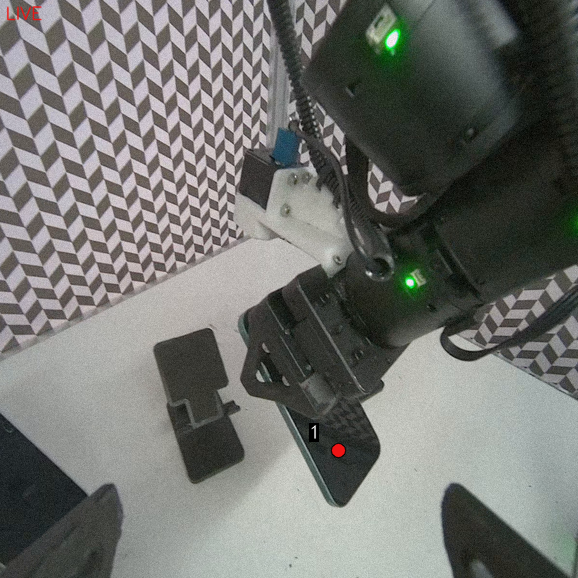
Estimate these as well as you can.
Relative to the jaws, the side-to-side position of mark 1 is 5.4cm right.
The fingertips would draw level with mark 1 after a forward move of 11.6cm.
